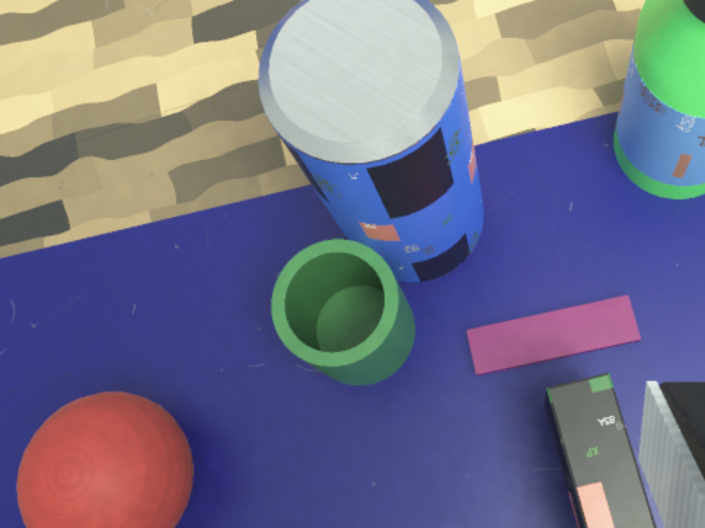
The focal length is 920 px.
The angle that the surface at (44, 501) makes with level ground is 24 degrees.
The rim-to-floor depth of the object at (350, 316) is 4.6 cm.
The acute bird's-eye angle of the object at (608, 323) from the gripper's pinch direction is 11 degrees.
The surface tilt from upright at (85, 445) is 69 degrees.
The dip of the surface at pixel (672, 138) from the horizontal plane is 90 degrees.
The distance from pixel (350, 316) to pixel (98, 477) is 10.4 cm.
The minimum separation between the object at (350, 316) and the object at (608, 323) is 1.9 cm.
